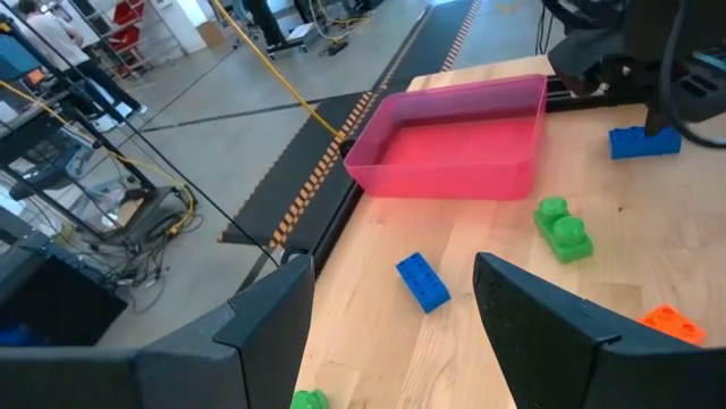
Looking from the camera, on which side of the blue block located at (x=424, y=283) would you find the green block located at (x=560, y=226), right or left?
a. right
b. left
a. right
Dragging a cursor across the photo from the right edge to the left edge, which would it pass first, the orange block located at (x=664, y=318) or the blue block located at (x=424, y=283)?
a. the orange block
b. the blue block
a. the orange block
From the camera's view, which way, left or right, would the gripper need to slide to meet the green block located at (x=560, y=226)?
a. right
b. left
a. right
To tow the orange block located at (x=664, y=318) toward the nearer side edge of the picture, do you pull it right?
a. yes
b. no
a. yes
